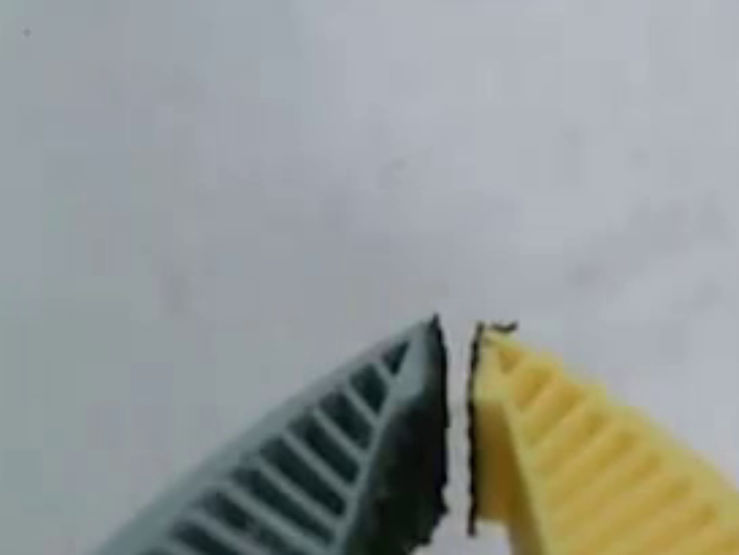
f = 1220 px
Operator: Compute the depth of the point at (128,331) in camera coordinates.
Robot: ~20.1 centimeters
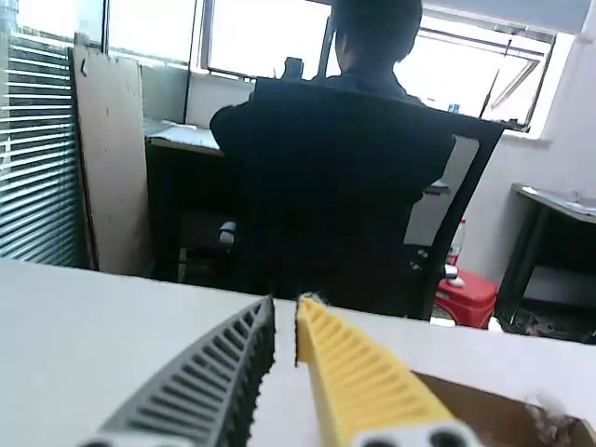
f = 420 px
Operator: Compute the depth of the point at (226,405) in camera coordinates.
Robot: ~8.6 centimeters
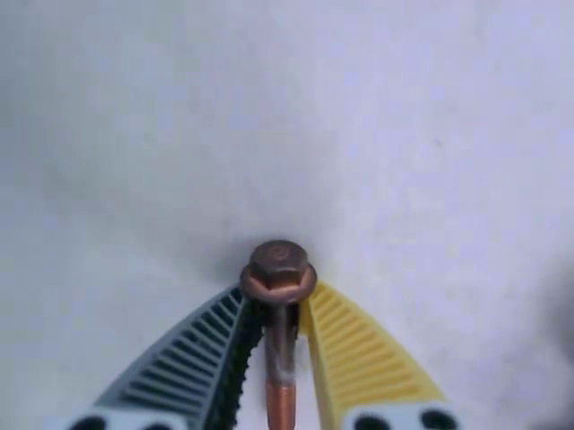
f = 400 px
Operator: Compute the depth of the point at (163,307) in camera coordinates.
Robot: ~12.9 centimeters
